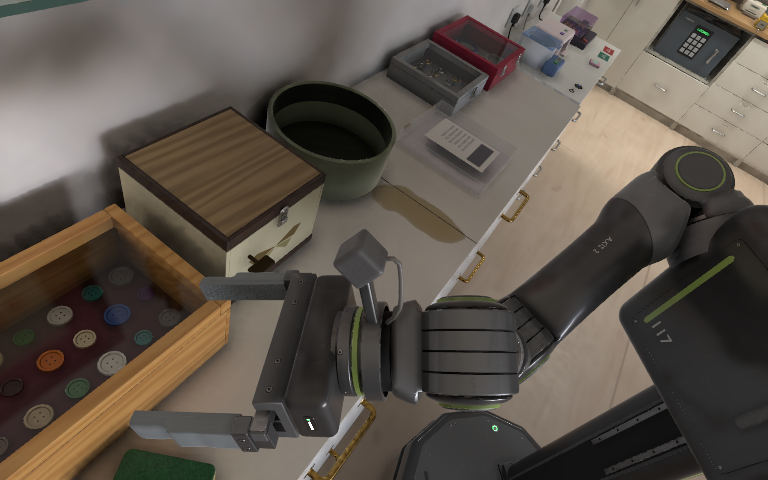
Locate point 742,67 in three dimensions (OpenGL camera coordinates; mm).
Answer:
(2597, 1249, -3358)

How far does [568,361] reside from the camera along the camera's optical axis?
1988 millimetres

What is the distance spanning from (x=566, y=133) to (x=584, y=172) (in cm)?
41.3

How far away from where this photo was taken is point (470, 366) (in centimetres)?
29.0

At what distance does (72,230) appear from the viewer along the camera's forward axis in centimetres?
54.2

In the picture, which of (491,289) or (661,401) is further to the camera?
(491,289)

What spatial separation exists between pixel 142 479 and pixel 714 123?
440.0cm

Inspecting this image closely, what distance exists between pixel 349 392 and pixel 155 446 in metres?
0.340

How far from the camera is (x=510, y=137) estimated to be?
1.172m

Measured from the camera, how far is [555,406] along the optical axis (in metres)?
1.827

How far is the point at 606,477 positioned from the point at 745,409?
53.5cm

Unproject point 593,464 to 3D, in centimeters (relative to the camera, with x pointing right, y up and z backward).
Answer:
(45.8, -49.1, -101.3)

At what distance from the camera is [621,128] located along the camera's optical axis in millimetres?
3585

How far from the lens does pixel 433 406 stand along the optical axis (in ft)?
5.513

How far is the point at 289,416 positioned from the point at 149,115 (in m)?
0.537

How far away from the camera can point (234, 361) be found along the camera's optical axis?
611mm

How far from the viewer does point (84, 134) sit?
1.933 ft

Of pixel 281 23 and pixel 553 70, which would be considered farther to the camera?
pixel 553 70

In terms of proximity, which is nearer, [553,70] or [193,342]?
[193,342]

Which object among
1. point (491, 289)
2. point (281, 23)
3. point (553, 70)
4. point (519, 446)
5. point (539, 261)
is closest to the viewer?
point (281, 23)

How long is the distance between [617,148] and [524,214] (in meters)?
1.327

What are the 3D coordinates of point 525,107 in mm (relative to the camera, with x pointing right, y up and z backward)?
(396, 371, -1298)

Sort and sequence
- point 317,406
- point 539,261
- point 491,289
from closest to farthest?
1. point 317,406
2. point 491,289
3. point 539,261
